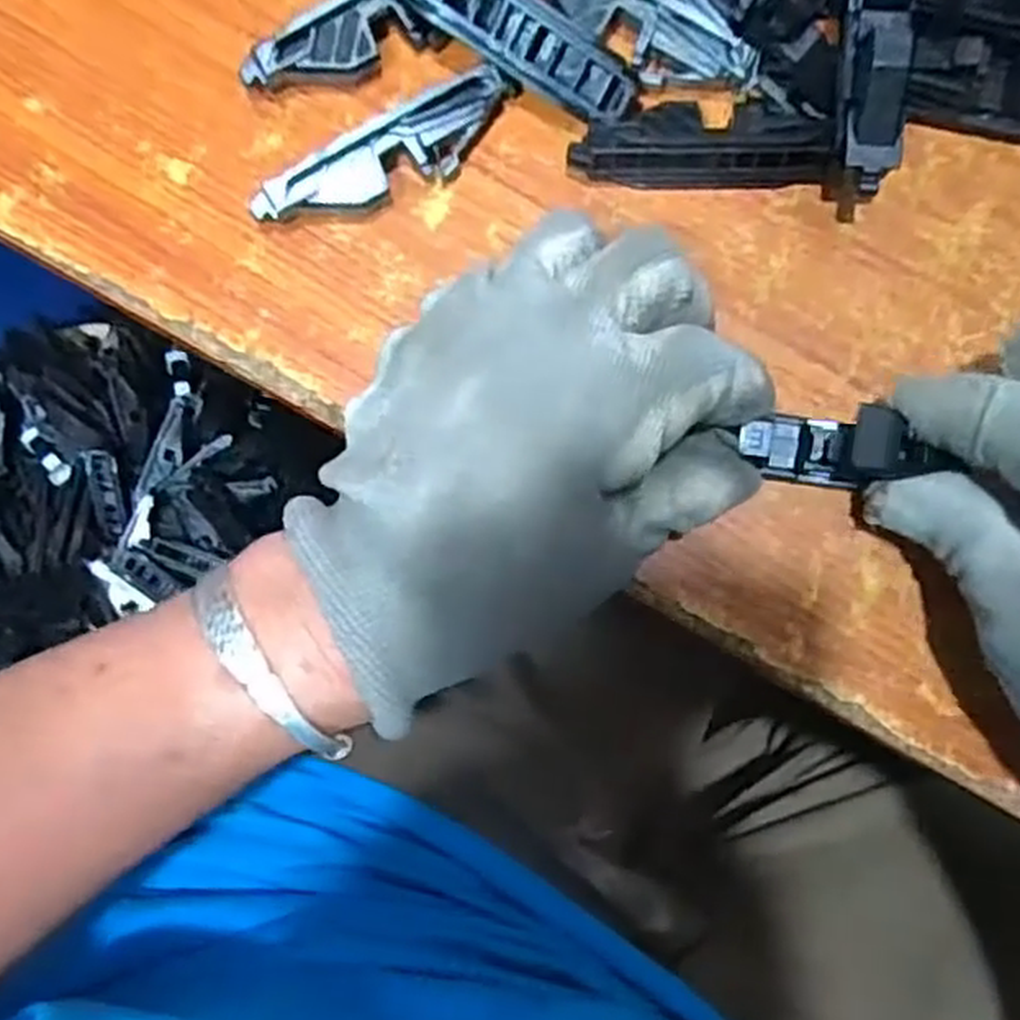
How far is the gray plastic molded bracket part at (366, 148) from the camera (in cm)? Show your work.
Endpoints: (251, 215), (511, 87)
Real span ≈ 8.5 cm
Apparent span = √((511 − 251)² + (215 − 87)²) = 290 px
Focal length ≈ 920 px
Depth = focal length × real span / apparent span = 920 × 8.5 / 290 = 27.0 cm
